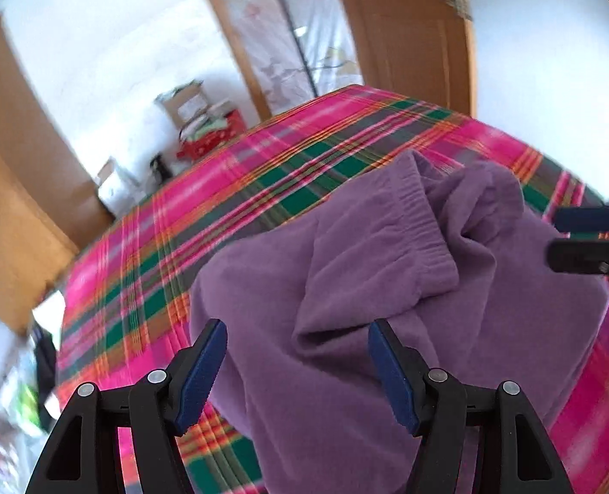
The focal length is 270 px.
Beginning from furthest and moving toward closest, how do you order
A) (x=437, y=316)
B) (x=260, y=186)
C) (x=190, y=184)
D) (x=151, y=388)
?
(x=190, y=184), (x=260, y=186), (x=437, y=316), (x=151, y=388)

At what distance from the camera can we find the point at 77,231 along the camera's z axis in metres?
0.798

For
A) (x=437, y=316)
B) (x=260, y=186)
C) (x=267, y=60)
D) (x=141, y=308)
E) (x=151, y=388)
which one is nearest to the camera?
(x=151, y=388)

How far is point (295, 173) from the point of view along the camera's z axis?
350 millimetres

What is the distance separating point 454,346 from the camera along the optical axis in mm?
132

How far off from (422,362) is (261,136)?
0.472 meters

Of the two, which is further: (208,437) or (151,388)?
(208,437)

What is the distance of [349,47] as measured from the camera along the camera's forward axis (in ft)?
4.769

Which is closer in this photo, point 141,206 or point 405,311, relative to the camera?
point 405,311

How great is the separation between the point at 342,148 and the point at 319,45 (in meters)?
1.577

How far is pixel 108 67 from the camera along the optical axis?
77.6 centimetres

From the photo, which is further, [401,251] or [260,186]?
[260,186]

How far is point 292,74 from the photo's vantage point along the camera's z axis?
4.811 feet

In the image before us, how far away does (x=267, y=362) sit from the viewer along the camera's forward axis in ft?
0.447

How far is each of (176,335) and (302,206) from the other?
0.199 meters

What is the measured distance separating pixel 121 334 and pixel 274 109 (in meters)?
1.637

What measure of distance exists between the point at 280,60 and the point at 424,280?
1.726m

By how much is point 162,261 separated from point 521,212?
0.394 metres

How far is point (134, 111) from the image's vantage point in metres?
0.996

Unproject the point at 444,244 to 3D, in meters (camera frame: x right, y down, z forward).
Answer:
(0.087, -0.002, 0.150)

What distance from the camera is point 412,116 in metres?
0.369

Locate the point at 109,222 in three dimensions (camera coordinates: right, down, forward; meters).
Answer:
(-0.985, -0.131, 1.080)

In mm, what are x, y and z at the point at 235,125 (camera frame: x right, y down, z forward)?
(-305, -543, 1072)
